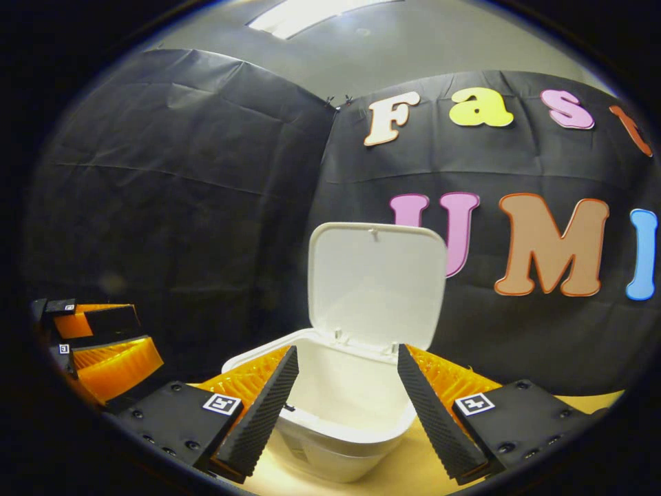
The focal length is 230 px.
Input: So how far away from us is pixel [226, 142] in this picture? Report lengths in centimetres. A rough figure will do. Digits only.
Output: 78
Input: So how far away from us is pixel [256, 209] in this picture? Report lengths in centimetres. A rough figure will do. Digits only.
Output: 94
Input: So how far away from us is pixel [429, 294] in this picture? Report lengths in centimetres. A rough figure will do. Digits only.
Output: 26
